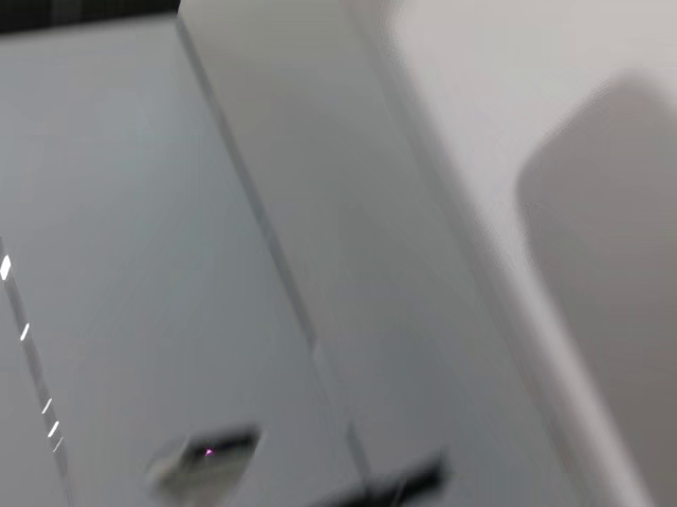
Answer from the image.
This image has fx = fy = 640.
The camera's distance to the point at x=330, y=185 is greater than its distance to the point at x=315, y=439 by 115 millimetres.
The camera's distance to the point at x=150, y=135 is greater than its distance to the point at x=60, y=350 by 120 millimetres.
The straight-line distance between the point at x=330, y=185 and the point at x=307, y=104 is 118 millimetres.
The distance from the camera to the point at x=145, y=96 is 796 millimetres.
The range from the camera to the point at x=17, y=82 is 762 millimetres.
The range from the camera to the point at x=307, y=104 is 831 millimetres.
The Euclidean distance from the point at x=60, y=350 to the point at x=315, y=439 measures 277 millimetres.
